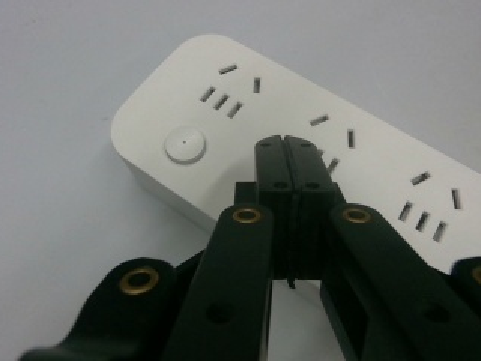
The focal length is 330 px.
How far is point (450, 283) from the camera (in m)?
0.06
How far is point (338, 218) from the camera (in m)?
0.07
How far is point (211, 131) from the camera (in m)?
0.12
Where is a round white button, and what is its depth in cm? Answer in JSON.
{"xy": [185, 143], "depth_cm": 11.6}
